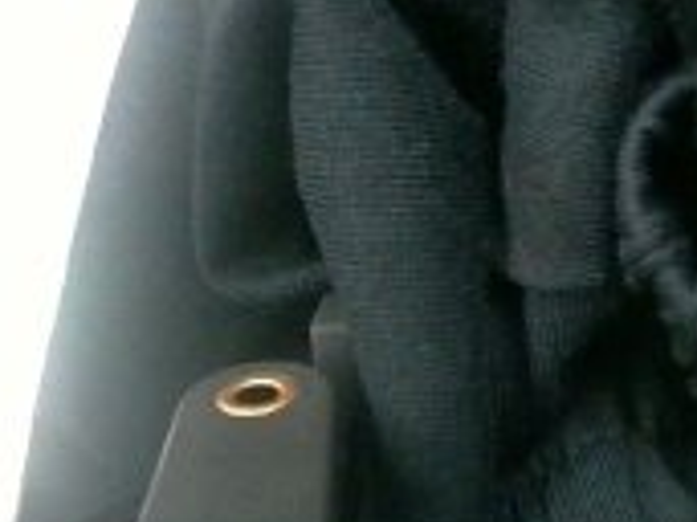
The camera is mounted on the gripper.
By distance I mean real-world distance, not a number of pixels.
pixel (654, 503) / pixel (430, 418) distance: 22 mm
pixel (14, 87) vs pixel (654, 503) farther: Pixel (14, 87)
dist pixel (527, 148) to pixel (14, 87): 319 mm
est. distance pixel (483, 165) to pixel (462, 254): 9 mm
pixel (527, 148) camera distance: 76 mm
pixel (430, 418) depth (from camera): 81 mm
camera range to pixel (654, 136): 70 mm
